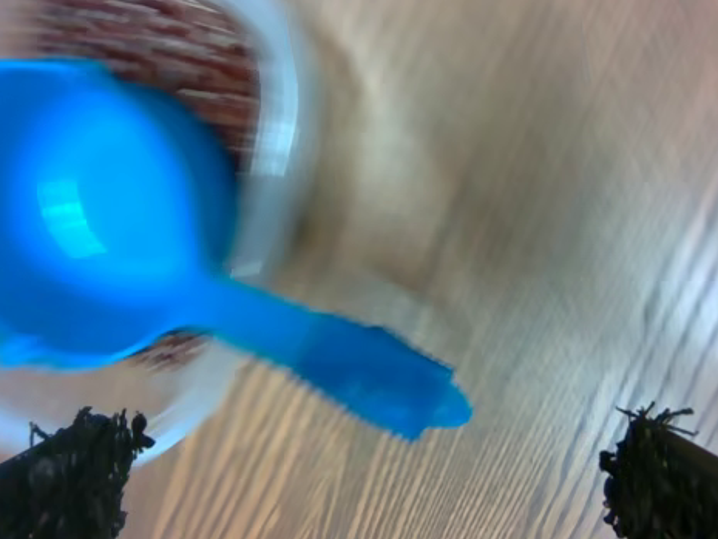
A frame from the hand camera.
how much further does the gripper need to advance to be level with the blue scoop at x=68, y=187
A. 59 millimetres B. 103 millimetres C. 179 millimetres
B. 103 millimetres
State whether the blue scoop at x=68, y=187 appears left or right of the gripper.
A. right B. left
B. left
